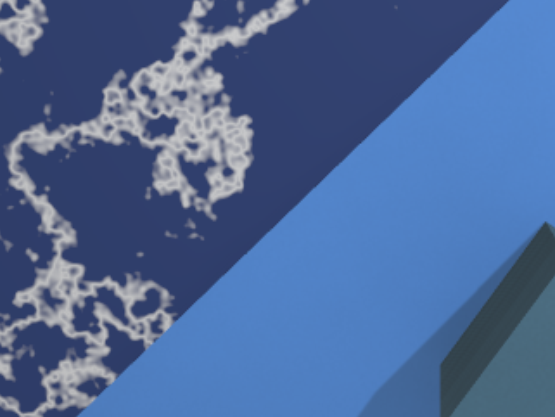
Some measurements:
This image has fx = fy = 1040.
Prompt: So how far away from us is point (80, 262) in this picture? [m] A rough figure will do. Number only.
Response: 0.21

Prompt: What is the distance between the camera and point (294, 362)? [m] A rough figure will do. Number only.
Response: 0.20

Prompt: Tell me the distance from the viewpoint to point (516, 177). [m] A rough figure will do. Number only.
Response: 0.19

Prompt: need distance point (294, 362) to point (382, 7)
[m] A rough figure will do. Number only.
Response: 0.07

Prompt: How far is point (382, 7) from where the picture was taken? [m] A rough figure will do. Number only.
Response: 0.19

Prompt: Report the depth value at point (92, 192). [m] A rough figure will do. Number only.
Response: 0.21

